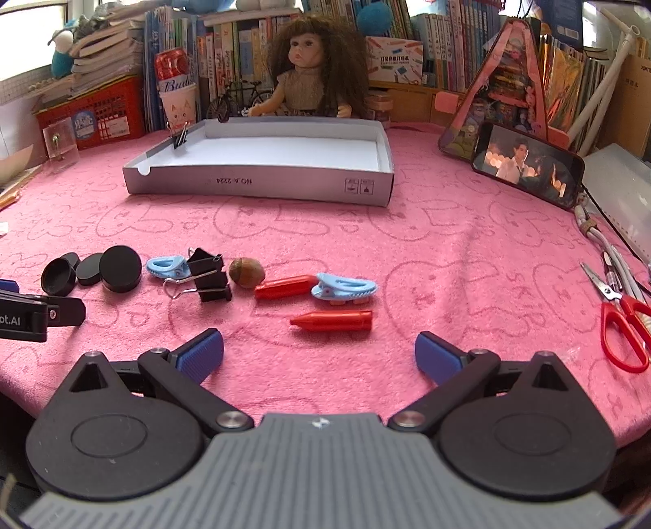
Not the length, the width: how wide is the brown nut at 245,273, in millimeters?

roughly 22 mm

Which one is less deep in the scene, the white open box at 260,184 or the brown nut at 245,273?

the brown nut

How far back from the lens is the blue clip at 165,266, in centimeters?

roughly 19.7 cm

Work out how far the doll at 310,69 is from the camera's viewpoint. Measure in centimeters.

roughly 45.3 cm

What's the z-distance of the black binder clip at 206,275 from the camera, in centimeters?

roughly 17.3 cm

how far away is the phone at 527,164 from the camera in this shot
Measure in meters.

roughly 0.335 m

